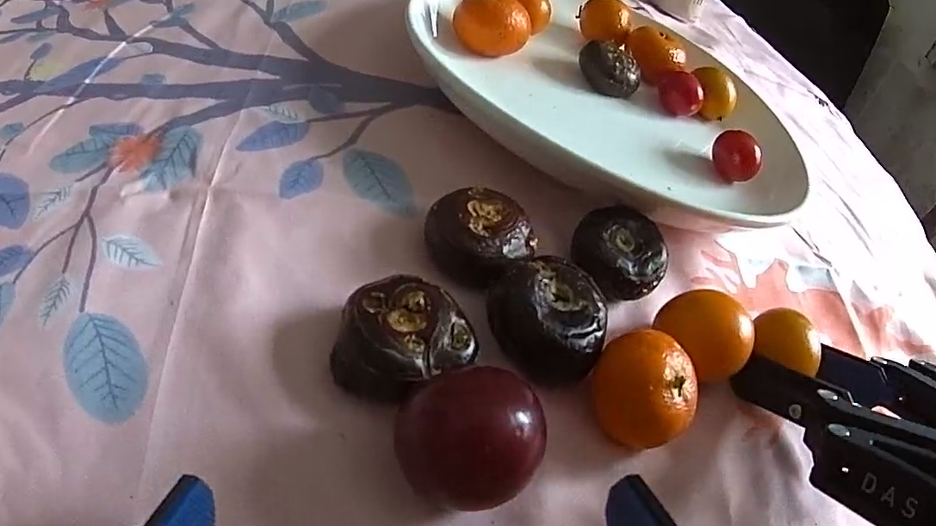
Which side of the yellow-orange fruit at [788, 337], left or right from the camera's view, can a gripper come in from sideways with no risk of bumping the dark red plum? Right
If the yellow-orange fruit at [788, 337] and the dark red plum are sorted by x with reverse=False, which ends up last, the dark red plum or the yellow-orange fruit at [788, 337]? The yellow-orange fruit
